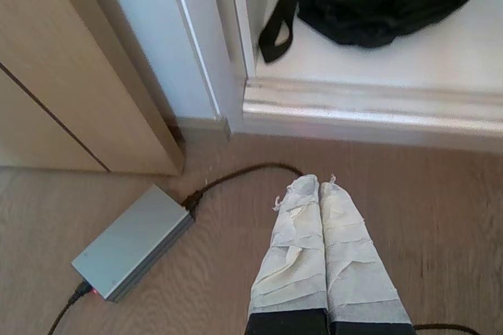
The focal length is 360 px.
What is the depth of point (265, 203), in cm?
74.9
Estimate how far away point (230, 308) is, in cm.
67.3
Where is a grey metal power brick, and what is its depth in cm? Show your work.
Location: (133, 242)
Endpoints: (90, 285), (176, 201)
Size in the image = sqrt((176 - 90)^2 + (285 - 201)^2) = 120 px
Real size: about 21.1 cm
Depth = focal length * real size / size in the image = 360 * 21.1 / 120 = 63.3 cm
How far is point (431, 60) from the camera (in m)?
0.79
